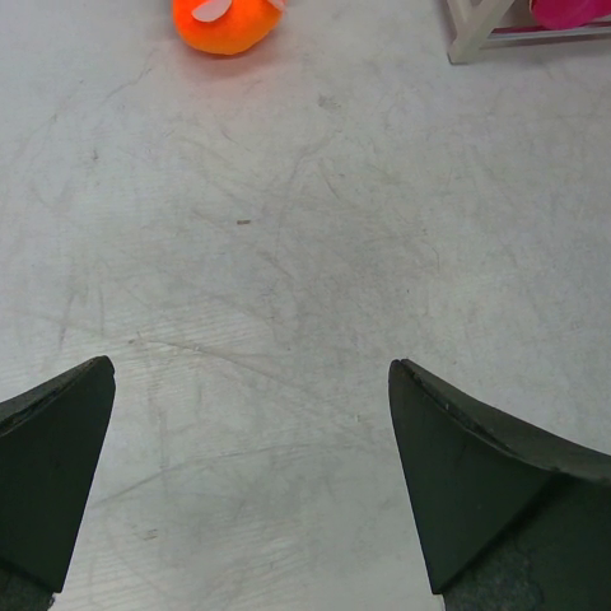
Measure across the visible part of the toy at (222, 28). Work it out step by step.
Physical size ≈ 7.1 cm
Opposite edges: (177, 28), (273, 28)
Apparent size = 273 − 177 = 96 px
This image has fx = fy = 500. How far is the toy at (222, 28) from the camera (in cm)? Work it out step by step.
Depth = focal length × physical size ÷ apparent size = 500 × 7.1 ÷ 96 = 37.0 cm
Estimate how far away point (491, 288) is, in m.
0.40
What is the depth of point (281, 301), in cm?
37.6
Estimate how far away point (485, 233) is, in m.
0.41
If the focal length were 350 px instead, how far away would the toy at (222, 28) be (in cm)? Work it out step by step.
Depth = focal length × physical size ÷ apparent size = 350 × 7.1 ÷ 96 = 25.9 cm
